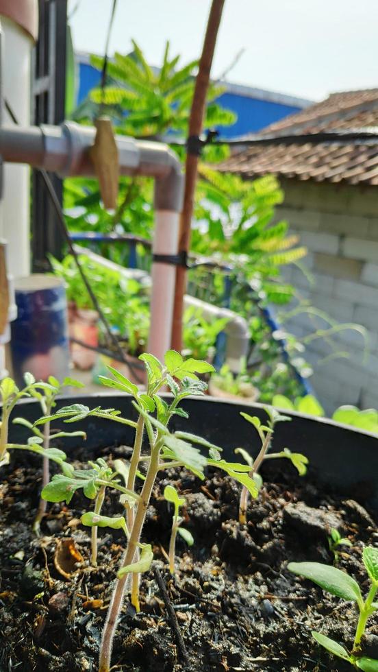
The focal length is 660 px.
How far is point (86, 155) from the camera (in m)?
0.82
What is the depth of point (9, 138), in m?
0.75
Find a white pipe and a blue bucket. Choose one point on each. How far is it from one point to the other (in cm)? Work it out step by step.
White pipe: at (163, 282), depth ≈ 91.5 cm
Blue bucket: at (40, 328), depth ≈ 97.4 cm
Difference across the image ≈ 19.5 cm
Depth difference = 97.4 - 91.5 = 5.9 cm
Distance = √(difference across the image² + depth difference²) = √(19.5² + 5.9²) = 20.4 cm
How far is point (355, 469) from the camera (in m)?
0.61
